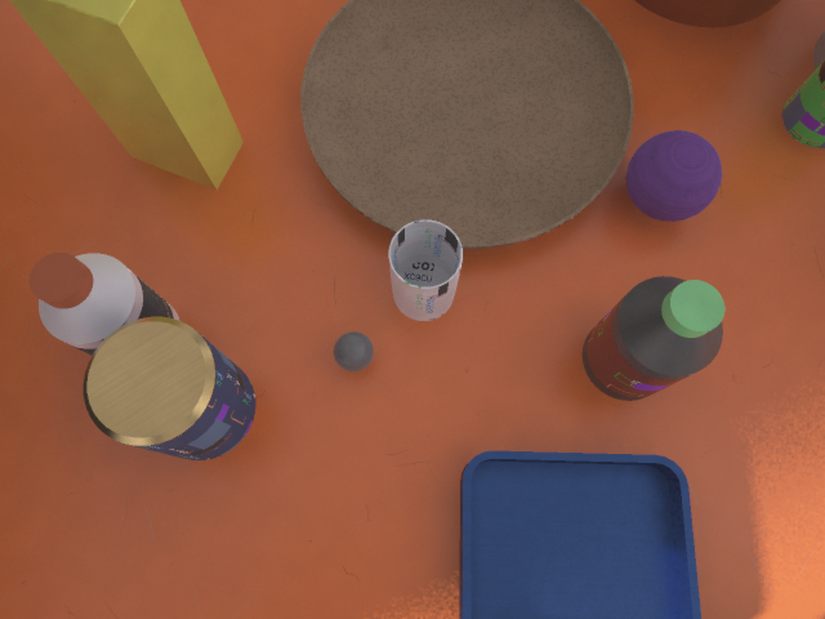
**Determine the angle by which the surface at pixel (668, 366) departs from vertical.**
Around 36°

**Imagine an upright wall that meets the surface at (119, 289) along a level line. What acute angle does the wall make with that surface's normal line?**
Around 55°

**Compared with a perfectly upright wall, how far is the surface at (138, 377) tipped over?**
Around 90°

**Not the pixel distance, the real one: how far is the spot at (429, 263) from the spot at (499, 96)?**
Around 16 cm

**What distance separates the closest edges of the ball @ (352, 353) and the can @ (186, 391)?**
Around 6 cm

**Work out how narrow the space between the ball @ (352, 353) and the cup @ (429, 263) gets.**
Around 3 cm

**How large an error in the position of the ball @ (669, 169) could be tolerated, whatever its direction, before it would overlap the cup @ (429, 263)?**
Around 15 cm

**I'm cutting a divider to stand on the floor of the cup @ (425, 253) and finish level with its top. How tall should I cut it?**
Around 7 cm

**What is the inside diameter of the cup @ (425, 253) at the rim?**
Around 5 cm

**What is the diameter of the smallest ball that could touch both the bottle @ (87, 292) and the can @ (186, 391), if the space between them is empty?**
Around 1 cm

